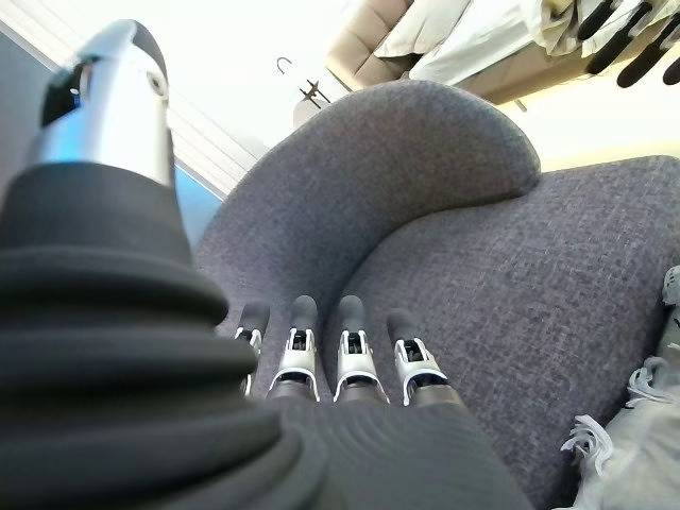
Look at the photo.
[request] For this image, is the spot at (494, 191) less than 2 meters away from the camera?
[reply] Yes.
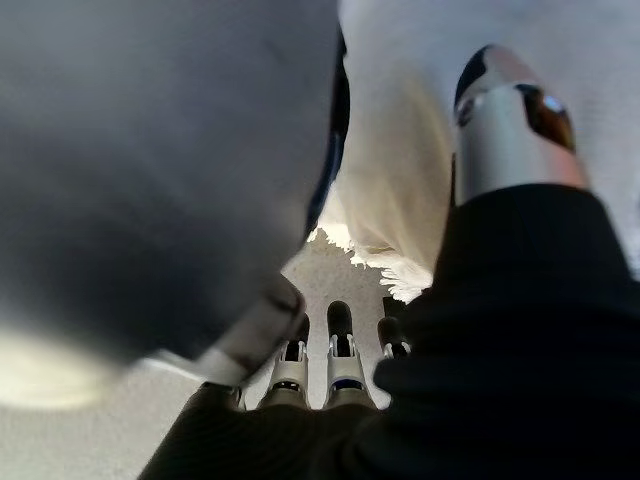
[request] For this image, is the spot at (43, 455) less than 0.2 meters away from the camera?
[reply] No.
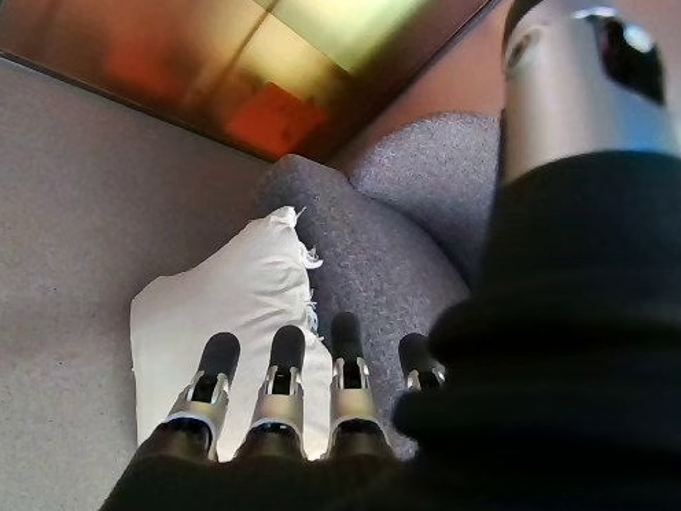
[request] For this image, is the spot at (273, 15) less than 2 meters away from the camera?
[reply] Yes.
